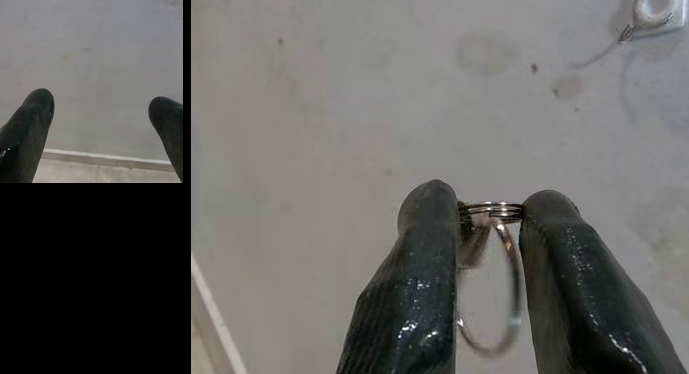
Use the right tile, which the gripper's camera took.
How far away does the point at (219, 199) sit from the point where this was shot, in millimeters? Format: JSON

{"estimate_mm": 882}

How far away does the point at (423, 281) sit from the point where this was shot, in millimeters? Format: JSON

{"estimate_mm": 62}

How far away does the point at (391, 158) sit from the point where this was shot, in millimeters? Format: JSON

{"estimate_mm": 517}

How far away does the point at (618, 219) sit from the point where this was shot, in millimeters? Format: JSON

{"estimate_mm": 345}

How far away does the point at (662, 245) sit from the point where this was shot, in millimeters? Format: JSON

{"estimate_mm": 324}

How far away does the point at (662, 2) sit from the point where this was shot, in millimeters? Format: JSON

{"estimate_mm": 316}

